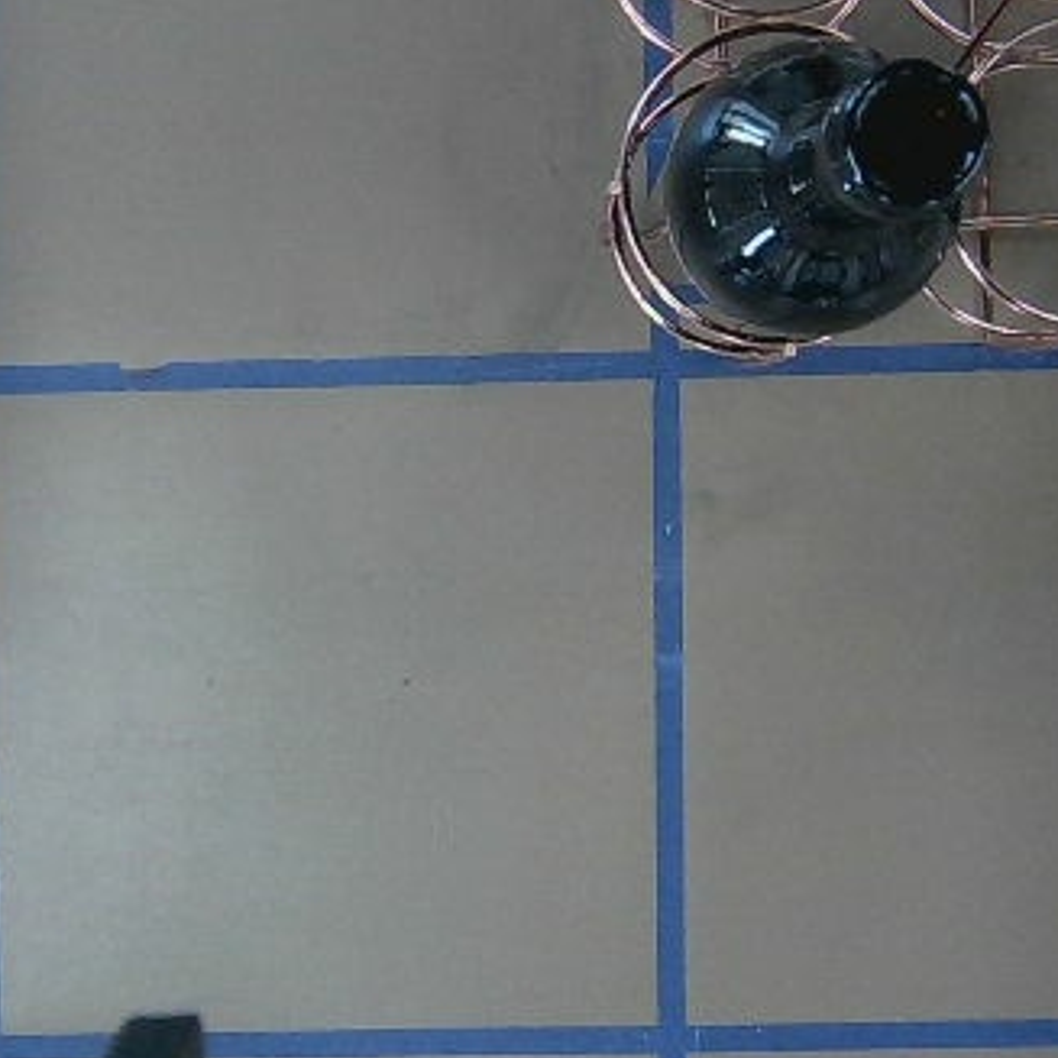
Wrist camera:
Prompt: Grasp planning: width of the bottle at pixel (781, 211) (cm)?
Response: 6.9 centimeters.

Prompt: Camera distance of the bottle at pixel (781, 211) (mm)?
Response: 335 millimeters.

